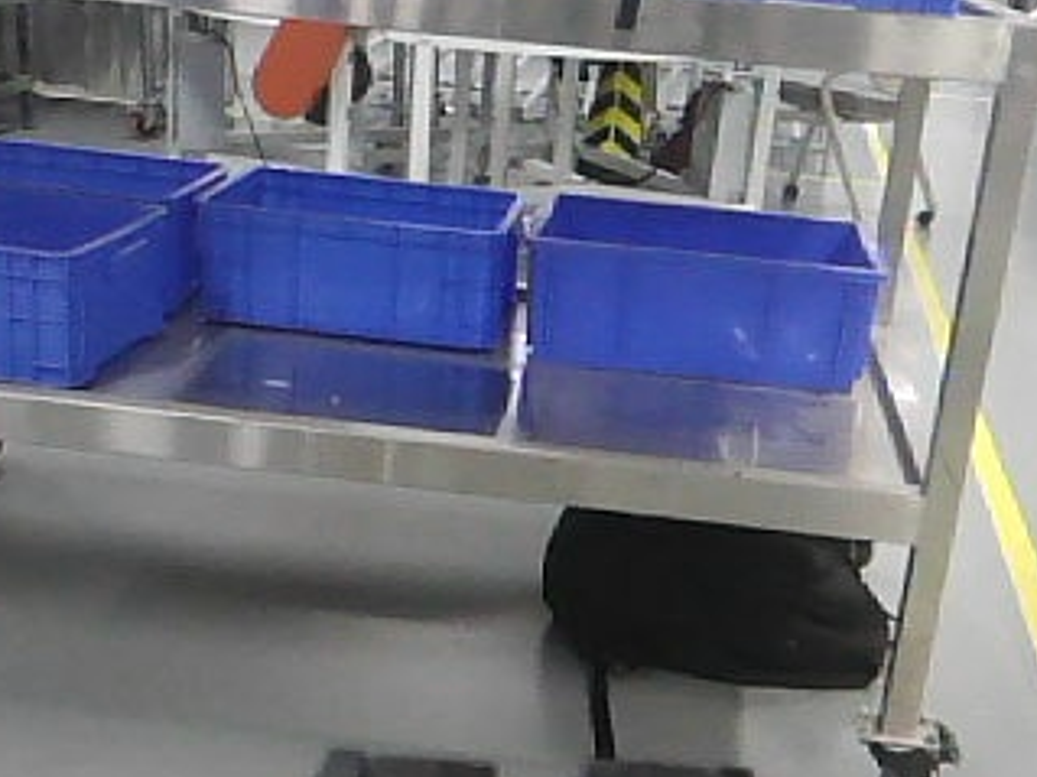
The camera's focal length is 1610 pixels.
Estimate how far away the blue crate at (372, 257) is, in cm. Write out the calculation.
Actual size ≈ 41.0 cm
Edges: (202, 240), (516, 273)
Size in the image = √((516 - 202)² + (273 - 240)²) = 316 px
Distance from the camera = focal length · actual size / size in the image = 1610 · 41.0 / 316 = 208.9 cm
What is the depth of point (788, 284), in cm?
201.6
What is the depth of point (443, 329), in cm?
209.7
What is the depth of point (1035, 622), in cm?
236.6
